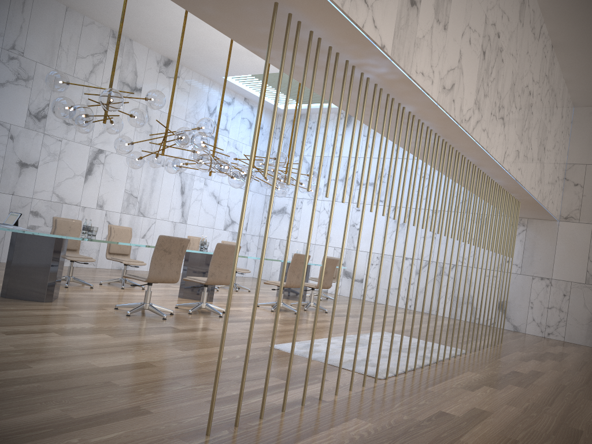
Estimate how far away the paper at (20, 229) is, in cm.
552.9
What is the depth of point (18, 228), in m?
5.529
